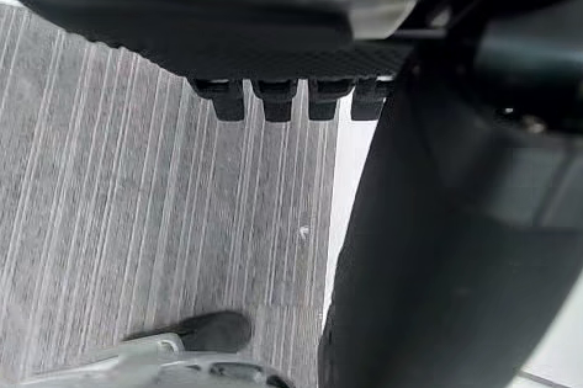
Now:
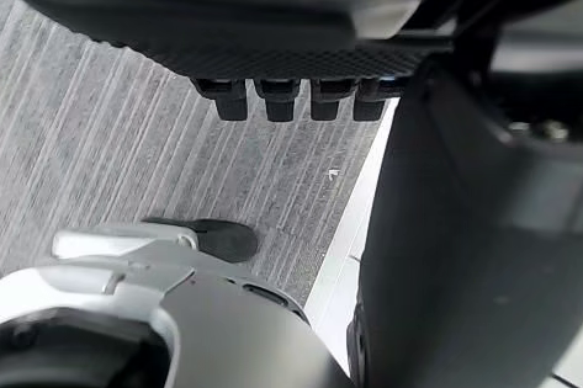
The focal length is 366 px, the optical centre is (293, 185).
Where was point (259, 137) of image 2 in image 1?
[221, 218]
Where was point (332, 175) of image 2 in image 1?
[304, 233]
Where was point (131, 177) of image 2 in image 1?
[100, 300]
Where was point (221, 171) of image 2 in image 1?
[192, 263]
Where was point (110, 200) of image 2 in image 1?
[83, 330]
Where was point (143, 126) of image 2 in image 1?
[101, 242]
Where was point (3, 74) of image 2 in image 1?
out of view
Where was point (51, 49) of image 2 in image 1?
out of view
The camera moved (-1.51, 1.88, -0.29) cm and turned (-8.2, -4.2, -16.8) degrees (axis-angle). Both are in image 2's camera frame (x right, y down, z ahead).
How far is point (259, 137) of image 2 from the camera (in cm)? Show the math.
Match in image 1: (221, 218)
Lens distortion: small
Without the rotation = (221, 218) rotated by (8.2, 4.2, 16.8) degrees = (249, 148)
Parallax in y = 148 - 137 = 11 px
Pixels from centre = 148 - 185 = -37 px
Depth = (focal length × move down - pixels from centre × move ahead) / parallax = (366 × 1.88 - (-37) × (-0.29)) / 11 = (688.08 - 10.73) / 11 = 677.35 / 11 = 61.6 cm
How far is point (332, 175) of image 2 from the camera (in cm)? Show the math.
Match in image 1: (304, 233)
Lens distortion: small
Without the rotation = (304, 233) rotated by (8.2, 4.2, 16.8) degrees = (324, 186)
Parallax in y = 186 - 175 = 11 px
Pixels from centre = 186 - 185 = 1 px
Depth = (focal length × move down - pixels from centre × move ahead) / parallax = (366 × 1.88 - 1 × (-0.29)) / 11 = (688.08 - (-0.29)) / 11 = 688.37 / 11 = 62.6 cm
